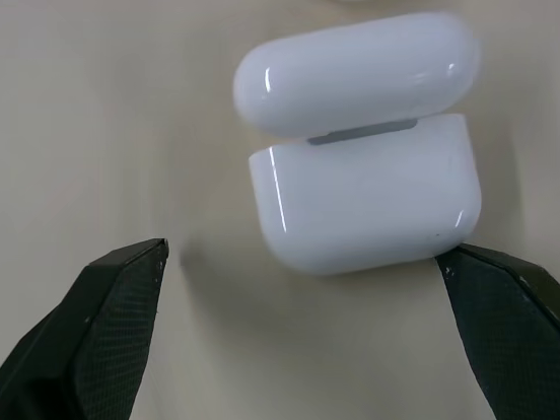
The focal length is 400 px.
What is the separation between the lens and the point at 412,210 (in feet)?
0.276

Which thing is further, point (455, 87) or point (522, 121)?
point (522, 121)

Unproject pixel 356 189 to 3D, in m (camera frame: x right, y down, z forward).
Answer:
(0.016, -0.004, 0.085)

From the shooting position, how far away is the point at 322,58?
7.5 centimetres

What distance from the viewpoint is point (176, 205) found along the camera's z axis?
11.1cm

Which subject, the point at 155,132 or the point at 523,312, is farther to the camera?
the point at 155,132

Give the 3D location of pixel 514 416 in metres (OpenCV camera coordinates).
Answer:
(0.041, 0.036, 0.069)

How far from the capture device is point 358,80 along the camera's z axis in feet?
0.245

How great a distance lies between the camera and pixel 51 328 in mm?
60

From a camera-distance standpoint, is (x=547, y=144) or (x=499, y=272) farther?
(x=547, y=144)

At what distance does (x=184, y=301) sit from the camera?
0.109 m

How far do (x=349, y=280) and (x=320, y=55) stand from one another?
5.7cm

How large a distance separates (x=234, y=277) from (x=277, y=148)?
0.039 metres

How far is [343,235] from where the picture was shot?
84 millimetres

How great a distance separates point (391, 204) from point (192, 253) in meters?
0.056

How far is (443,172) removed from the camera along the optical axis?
3.33 inches

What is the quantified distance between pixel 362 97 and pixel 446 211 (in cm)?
3.0

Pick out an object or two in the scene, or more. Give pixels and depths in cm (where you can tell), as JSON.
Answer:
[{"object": "white case", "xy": [364, 192], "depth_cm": 8.5}, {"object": "table", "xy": [74, 95]}]
